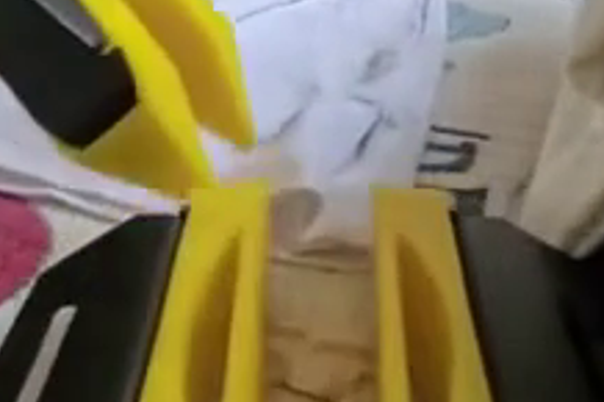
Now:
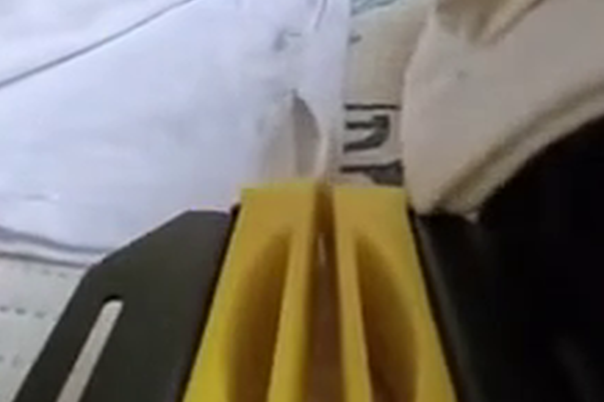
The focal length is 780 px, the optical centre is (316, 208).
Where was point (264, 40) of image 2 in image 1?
[361, 53]
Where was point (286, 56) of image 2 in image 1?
[380, 72]
